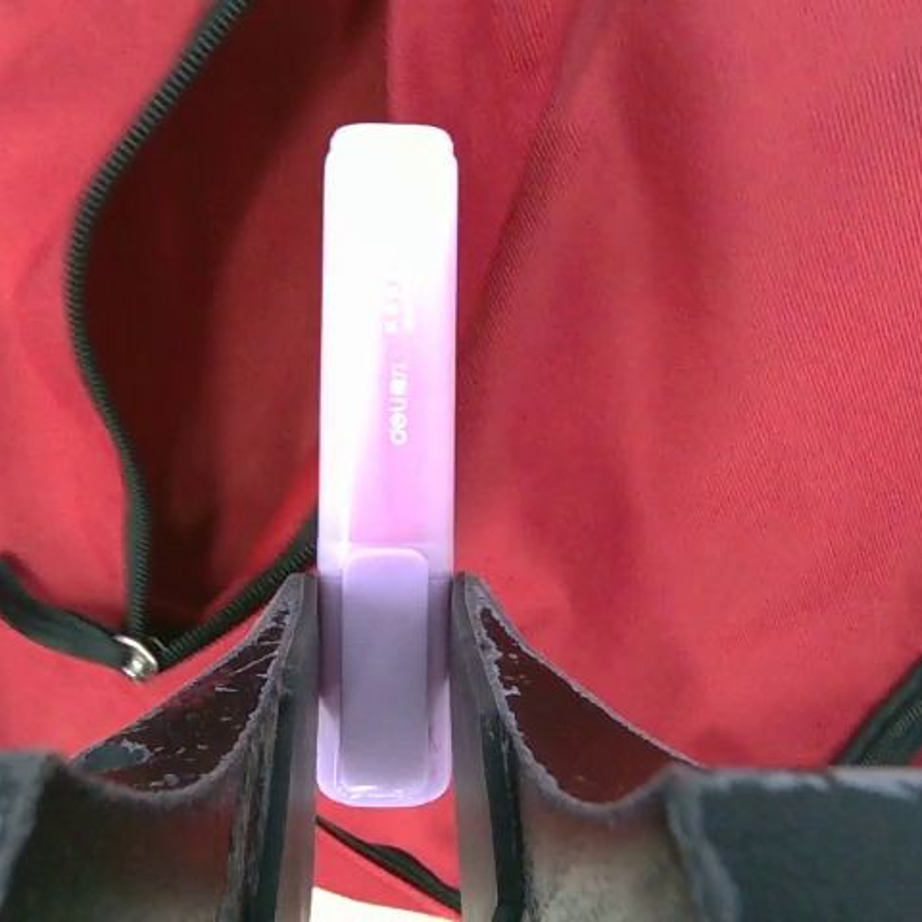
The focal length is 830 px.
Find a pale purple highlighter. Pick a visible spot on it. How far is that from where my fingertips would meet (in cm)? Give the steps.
Where the fingertips would meet: at (391, 581), depth ≈ 14.9 cm
Pale purple highlighter: at (387, 385), depth ≈ 13.7 cm
Forward = object depth − fingertip depth = 13.7 − 14.9 = -1.2 cm
Right of the fingertips ≈ 0.0 cm
Down from the fingertips ≈ -3.4 cm
Straight-line distance = √(forward² + right² + down²) = √((-1.2)² + 0.0² + (-3.4)²) = 3.6 cm
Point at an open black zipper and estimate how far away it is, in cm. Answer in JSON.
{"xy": [79, 291], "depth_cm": 17.6}
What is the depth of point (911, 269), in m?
0.194
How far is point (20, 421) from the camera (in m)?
0.208
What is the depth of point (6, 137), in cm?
19.5
